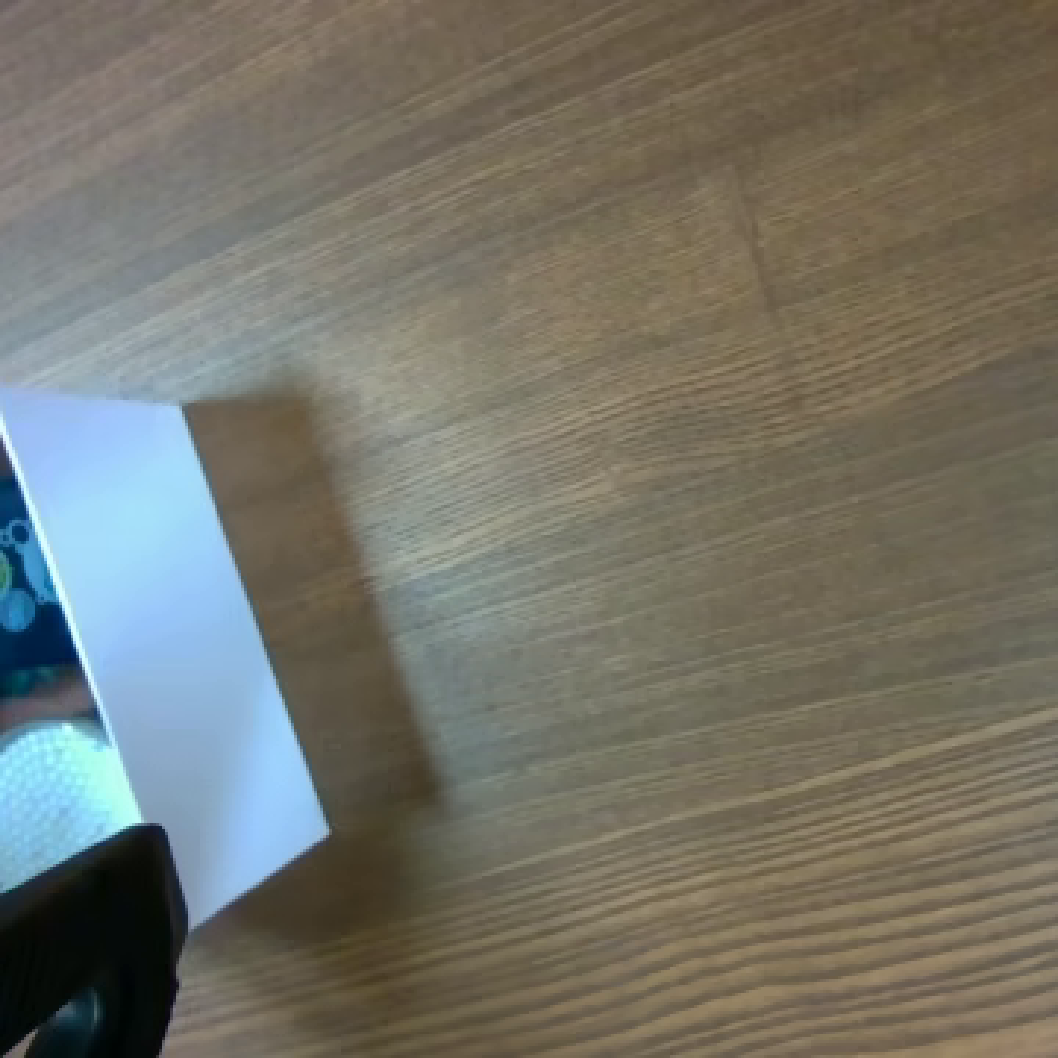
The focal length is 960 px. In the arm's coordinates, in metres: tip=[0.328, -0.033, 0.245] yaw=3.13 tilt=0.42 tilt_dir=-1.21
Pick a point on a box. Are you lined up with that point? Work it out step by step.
Box: pixel (98, 456)
Where the gripper would land: (779, 595)
Gap right in the image ≈ -0.240 m
Gap up in the image ≈ 0.049 m
Image right, in the arm's axes = (cos(yaw), sin(yaw)) = (cos(3.13), sin(3.13)) = (-1.000, 0.012)
Image up, in the arm's axes = (-sin(yaw), cos(yaw)) = (-0.012, -1.000)
Move = gap right × image right + gap up × image up = -0.240 × (-1.000, 0.012) + 0.049 × (-0.012, -1.000) = (0.239, -0.052) m
Goal = tip + move = (0.328, -0.033) + (0.239, -0.052) = (0.567, -0.085) m
Distance to move = √(0.239² + (-0.052)²) = 0.245 m
Lined up (within 0.02 m)? 0.245 ≥ 0.02, so no
